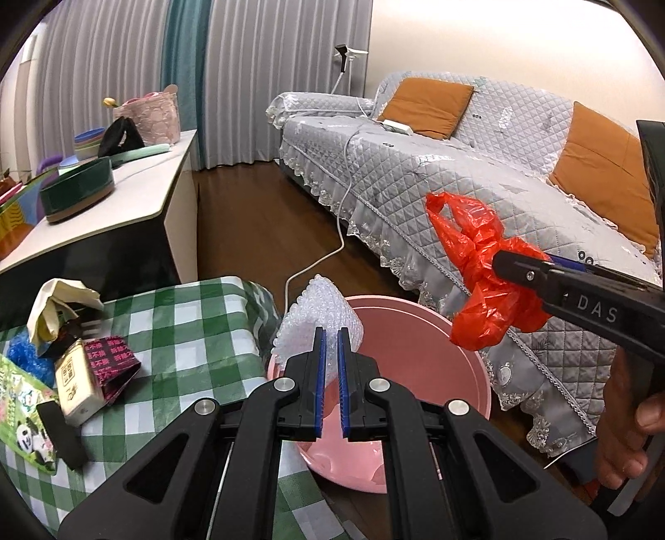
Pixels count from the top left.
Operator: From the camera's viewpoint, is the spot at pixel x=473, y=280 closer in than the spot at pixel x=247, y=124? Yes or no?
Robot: Yes
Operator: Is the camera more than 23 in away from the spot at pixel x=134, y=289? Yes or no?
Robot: No
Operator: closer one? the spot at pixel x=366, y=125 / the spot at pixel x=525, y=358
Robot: The spot at pixel x=525, y=358
